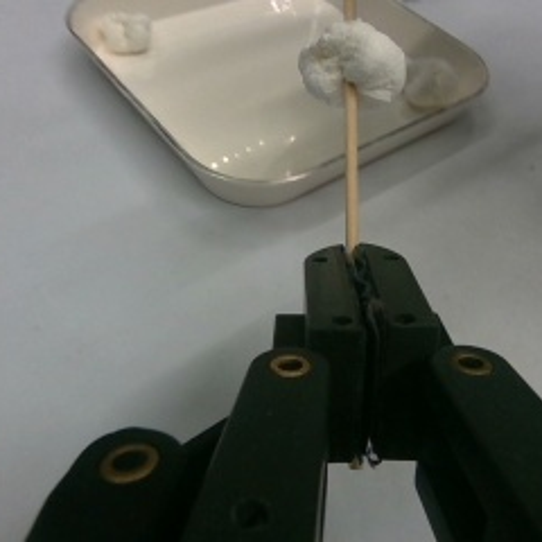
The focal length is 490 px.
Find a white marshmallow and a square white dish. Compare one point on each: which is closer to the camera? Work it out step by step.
White marshmallow: at (353, 55), depth ≈ 15.1 cm
Square white dish: at (213, 86), depth ≈ 22.2 cm
Comparison: 15.1 < 22.2
Answer: white marshmallow
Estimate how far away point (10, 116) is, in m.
0.20
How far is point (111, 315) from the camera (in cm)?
15.2
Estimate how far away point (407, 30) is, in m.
0.25
